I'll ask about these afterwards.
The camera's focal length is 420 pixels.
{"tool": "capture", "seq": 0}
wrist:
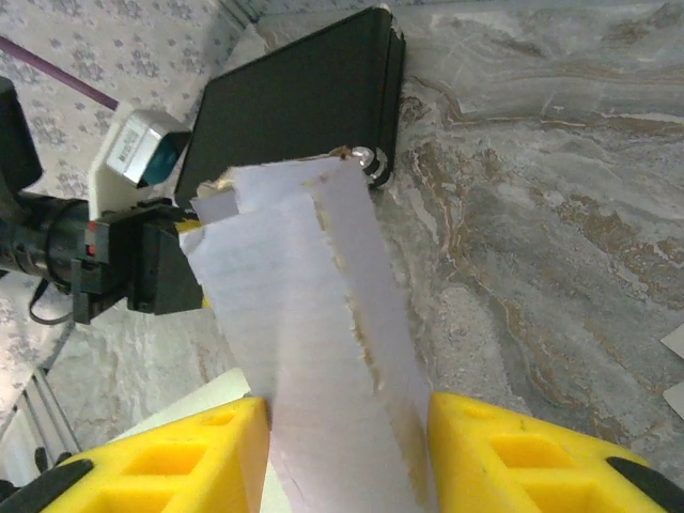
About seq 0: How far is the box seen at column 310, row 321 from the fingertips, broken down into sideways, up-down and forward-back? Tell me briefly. 0 inches to the left, 1 inch up and 0 inches back, relative to the hand.
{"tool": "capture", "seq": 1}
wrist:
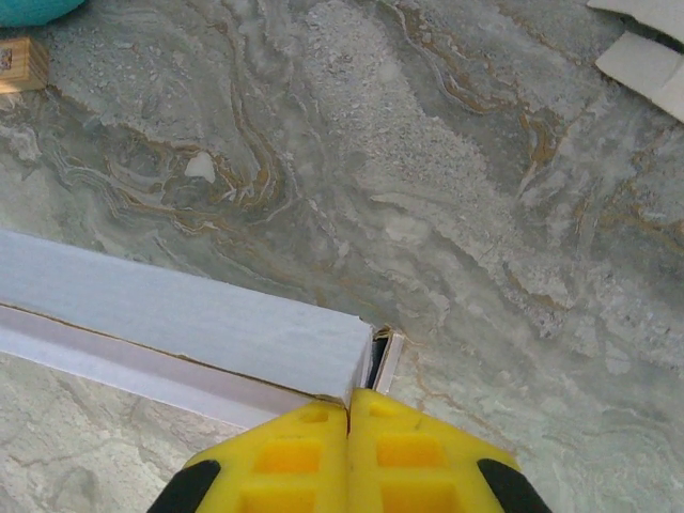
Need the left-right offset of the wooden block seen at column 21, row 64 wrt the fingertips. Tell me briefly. 8 inches to the left, roughly.
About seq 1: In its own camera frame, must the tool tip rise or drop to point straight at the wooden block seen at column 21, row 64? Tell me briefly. Camera frame says up.
